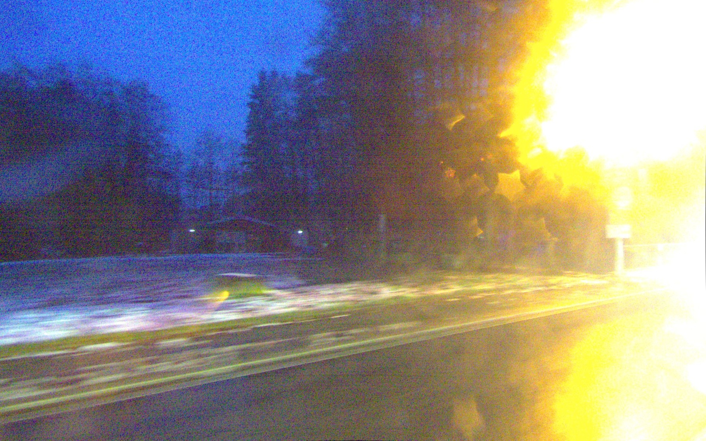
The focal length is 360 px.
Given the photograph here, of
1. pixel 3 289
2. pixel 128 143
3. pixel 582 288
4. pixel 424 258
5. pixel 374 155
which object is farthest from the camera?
pixel 128 143

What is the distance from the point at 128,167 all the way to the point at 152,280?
33.8m

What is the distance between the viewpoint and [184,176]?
48.9 metres

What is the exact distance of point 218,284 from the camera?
726cm

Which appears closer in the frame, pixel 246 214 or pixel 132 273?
pixel 132 273

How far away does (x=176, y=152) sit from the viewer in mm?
48217

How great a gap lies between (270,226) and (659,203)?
33.3 m

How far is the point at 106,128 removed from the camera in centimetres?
3405

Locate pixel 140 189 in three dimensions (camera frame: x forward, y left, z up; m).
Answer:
(47.04, 27.98, 4.25)

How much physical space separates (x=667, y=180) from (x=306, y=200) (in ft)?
118

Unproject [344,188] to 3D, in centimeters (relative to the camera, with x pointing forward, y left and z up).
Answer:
(2306, 70, 214)

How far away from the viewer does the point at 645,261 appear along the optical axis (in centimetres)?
1399

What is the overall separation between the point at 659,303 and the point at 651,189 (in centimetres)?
2088

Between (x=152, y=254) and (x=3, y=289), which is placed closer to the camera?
(x=3, y=289)

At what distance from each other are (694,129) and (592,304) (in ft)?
79.6

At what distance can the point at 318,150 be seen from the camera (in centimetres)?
2594

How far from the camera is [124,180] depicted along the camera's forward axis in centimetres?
3851

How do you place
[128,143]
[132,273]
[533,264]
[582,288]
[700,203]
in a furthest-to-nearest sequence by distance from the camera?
1. [128,143]
2. [700,203]
3. [533,264]
4. [132,273]
5. [582,288]

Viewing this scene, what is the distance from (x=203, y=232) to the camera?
118ft

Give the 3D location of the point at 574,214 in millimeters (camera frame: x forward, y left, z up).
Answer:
(32583, -19662, 788)

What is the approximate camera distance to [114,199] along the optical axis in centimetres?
4054

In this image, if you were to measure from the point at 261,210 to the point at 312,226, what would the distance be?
7440 millimetres

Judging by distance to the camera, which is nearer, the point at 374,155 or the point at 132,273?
the point at 132,273
